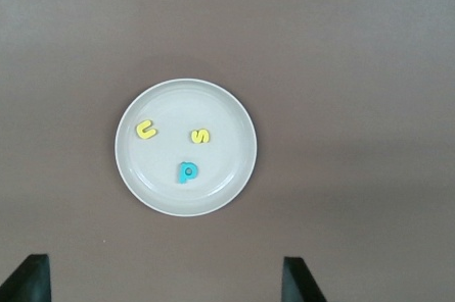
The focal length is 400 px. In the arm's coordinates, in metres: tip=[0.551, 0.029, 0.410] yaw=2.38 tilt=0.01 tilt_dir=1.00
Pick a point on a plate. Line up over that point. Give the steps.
Plate: at (185, 148)
Spot straight below the gripper: (184, 127)
Error right in the image ≈ 0.001 m
Error up in the image ≈ -0.031 m
Image right, in the arm's axes = (cos(yaw), sin(yaw)) = (cos(2.38), sin(2.38)) = (-0.724, 0.690)
Image up, in the arm's axes = (-sin(yaw), cos(yaw)) = (-0.690, -0.724)
Move = error right × image right + error up × image up = 0.001 × (-0.724, 0.690) + (-0.031) × (-0.690, -0.724) = (0.021, 0.023) m
Goal = tip + move = (0.551, 0.029) + (0.021, 0.023) = (0.572, 0.052) m
Distance to move = √(0.021² + 0.023²) = 0.031 m
Lined up before moving (within 0.02 m)? 0.031 ≥ 0.02, so no
